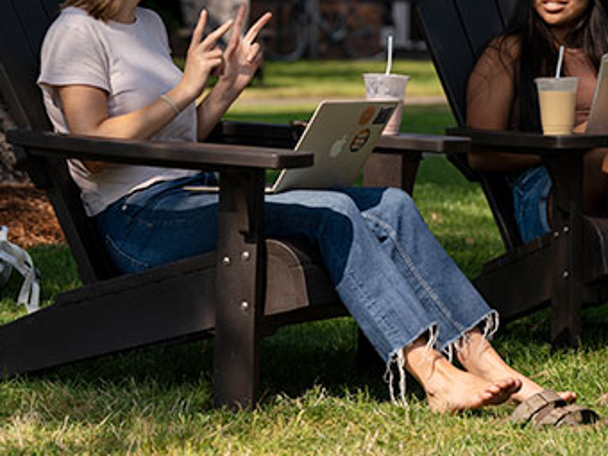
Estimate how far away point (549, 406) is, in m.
5.148
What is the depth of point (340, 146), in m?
5.635
